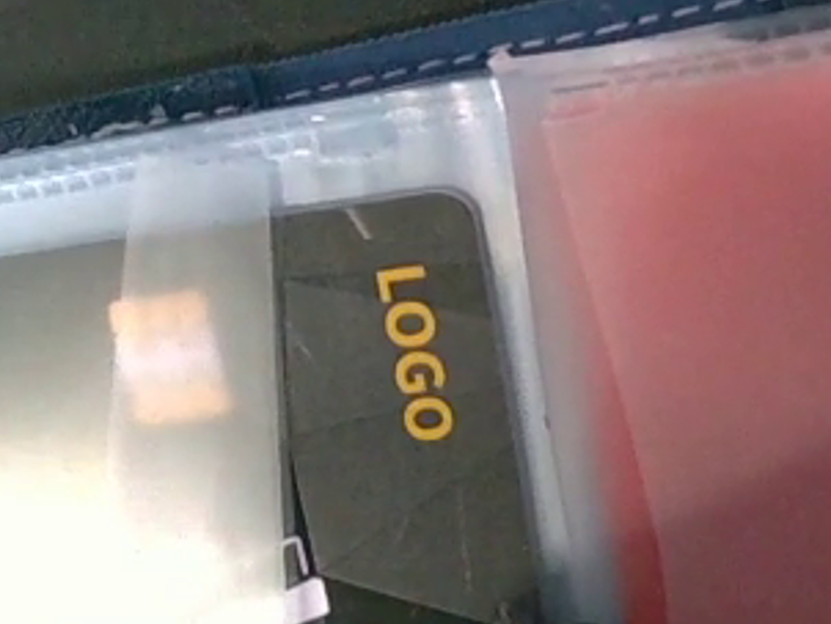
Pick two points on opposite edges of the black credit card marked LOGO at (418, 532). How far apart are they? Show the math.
True size: about 1.9 cm
Opposite edges: (299, 538), (527, 527)
Size in pixels = sqrt((527 - 299)^2 + (538 - 527)^2) = 228 px
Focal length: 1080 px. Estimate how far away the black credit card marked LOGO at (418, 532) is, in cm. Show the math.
Distance from the camera = focal length * true size / size in pixels = 1080 * 1.9 / 228 = 9.0 cm
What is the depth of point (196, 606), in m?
0.093
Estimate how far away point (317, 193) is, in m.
0.085
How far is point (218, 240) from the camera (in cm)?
8.7
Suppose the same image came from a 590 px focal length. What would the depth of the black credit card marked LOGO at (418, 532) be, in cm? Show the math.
Distance from the camera = focal length * true size / size in pixels = 590 * 1.9 / 228 = 4.9 cm
